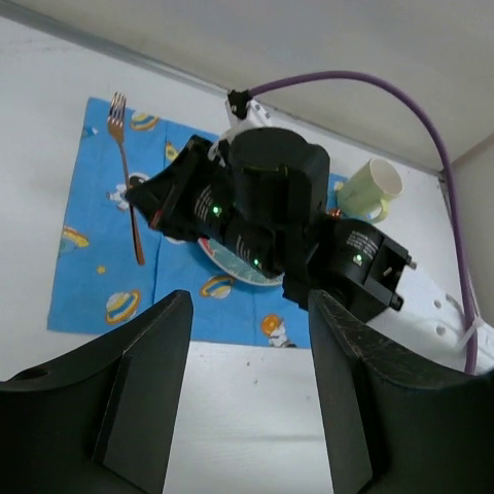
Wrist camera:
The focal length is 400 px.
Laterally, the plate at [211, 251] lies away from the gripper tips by 69 millimeters to the left.
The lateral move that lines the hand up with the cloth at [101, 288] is 199 millimeters to the left.
